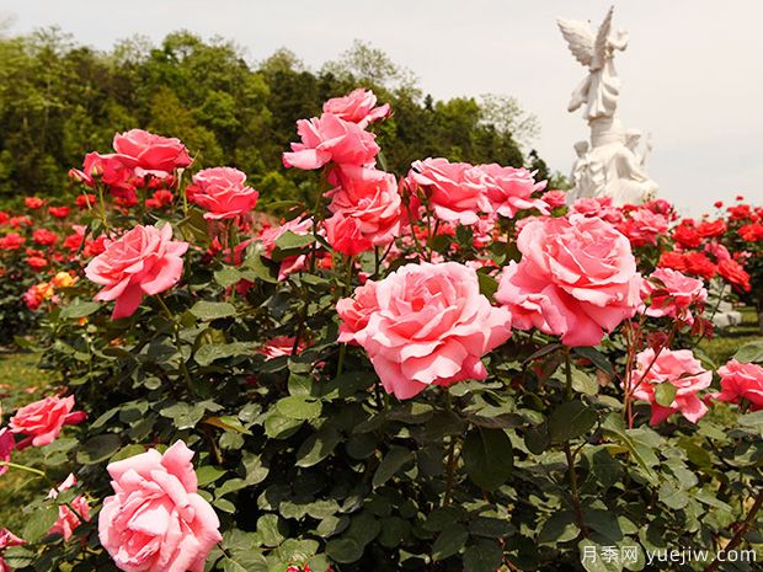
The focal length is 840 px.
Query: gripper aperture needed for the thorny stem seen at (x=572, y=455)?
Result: Something like 0.6 centimeters.
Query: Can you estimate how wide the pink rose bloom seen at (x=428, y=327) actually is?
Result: Looks like 11.4 centimeters.
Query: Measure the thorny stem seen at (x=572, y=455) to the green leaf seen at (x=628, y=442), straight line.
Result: It comes to 5.0 centimeters.
